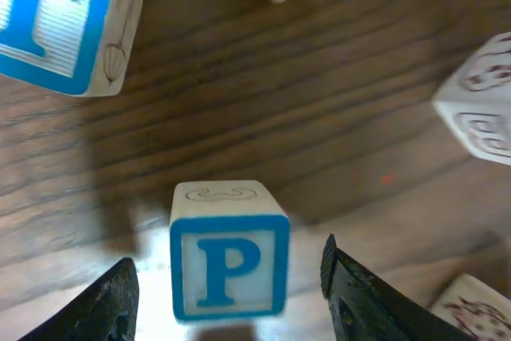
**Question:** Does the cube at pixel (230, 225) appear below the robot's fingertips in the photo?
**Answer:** no

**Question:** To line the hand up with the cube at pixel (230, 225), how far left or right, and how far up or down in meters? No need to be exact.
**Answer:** right: 0.00 m, up: 0.03 m

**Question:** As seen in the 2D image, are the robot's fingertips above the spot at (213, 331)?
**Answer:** yes

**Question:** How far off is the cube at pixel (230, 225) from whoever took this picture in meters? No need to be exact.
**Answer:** 0.07 m

